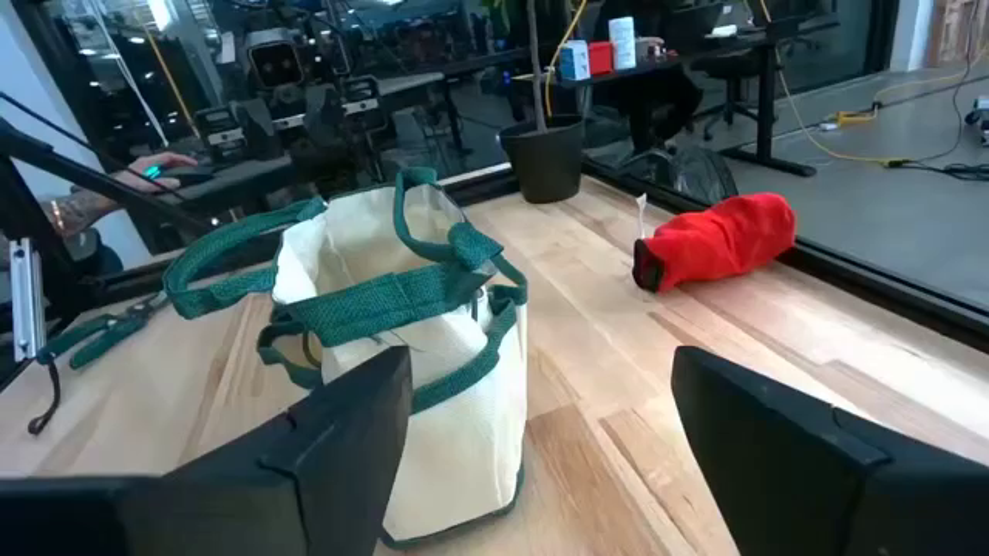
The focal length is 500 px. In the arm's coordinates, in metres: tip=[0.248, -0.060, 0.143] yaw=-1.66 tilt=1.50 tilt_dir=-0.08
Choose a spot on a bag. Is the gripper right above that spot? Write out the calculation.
Bag: at (464, 439)
Going straight down, the gripper lands: below the picture
Error right in the picture ~ -0.046 m
Error up in the picture ~ 0.076 m
Picture right, in the arm's axes = (cos(yaw), sin(yaw)) = (cos(-1.66), sin(-1.66)) = (-0.089, -0.996)
Picture up, in the arm's axes = (-sin(yaw), cos(yaw)) = (0.996, -0.089)
Move = error right * picture right + error up * picture up = -0.046 * (-0.089, -0.996) + 0.076 * (0.996, -0.089) = (0.080, 0.039) m
New position = tip + move = (0.248, -0.060) + (0.080, 0.039) = (0.328, -0.021) m
Distance to move = sqrt(0.080**2 + 0.039**2) = 0.089 m
Lined up (within 0.02 m)? 0.089 >= 0.02, so no
